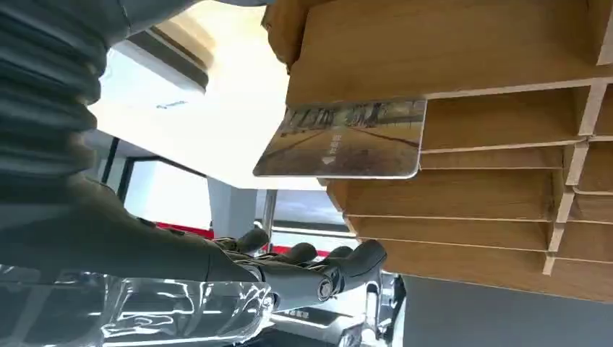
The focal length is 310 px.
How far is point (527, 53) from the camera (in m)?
0.098
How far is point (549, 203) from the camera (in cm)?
14.4
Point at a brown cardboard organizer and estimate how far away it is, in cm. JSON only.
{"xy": [463, 50], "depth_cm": 10.7}
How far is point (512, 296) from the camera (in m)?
0.273
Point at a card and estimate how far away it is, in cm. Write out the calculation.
Location: (348, 139)
Edge pixels: (272, 138), (421, 138)
Apparent span = 421 − 272 = 149 px
Actual span ≈ 5.3 cm
Distance from the camera = focal length × actual span ÷ apparent span = 310 × 5.3 ÷ 149 = 11.0 cm
